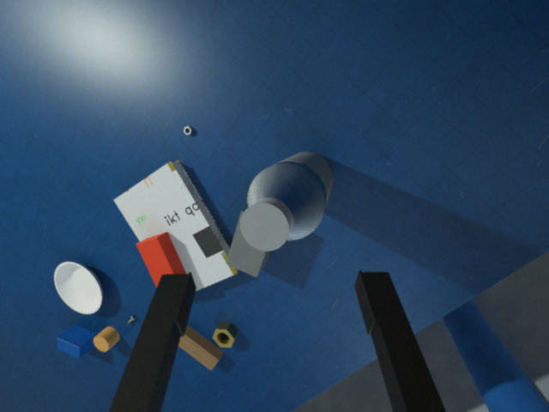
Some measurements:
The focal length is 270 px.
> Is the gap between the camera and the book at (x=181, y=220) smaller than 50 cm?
Yep.
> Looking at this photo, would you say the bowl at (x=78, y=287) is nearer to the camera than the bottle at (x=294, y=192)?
Nope.
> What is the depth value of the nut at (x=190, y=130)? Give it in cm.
It's roughly 34.5 cm from the lens.
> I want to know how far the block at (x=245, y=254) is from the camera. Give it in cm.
The block at (x=245, y=254) sits about 33.2 cm away.
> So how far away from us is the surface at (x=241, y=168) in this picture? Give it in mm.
Roughly 346 mm from the viewpoint.
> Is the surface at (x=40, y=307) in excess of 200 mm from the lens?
Yep.
